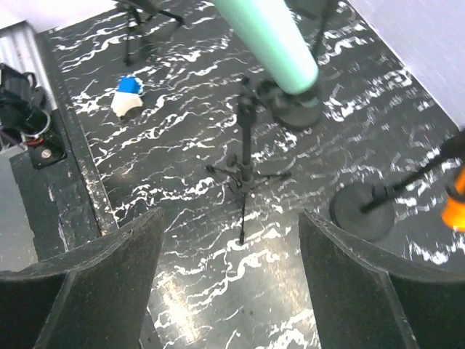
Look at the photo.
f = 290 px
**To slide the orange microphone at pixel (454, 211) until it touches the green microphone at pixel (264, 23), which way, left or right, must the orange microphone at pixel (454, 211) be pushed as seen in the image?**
left

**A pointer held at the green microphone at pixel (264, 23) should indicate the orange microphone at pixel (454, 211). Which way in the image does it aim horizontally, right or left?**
right

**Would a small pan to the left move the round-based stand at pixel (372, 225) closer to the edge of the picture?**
yes

